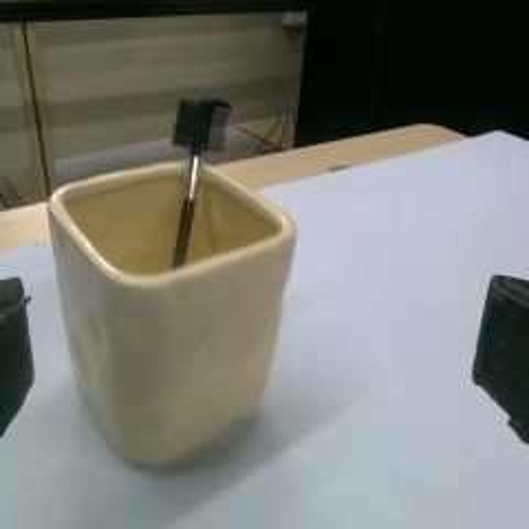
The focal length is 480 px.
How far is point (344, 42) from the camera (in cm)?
134.5
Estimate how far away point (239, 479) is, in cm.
21.8
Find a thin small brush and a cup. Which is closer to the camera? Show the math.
Thin small brush: pixel (195, 166), depth: about 22.5 cm
Cup: pixel (170, 320), depth: about 16.4 cm
Compare the depths: 16.4 < 22.5
Closer to the camera: cup
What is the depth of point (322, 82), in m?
1.398
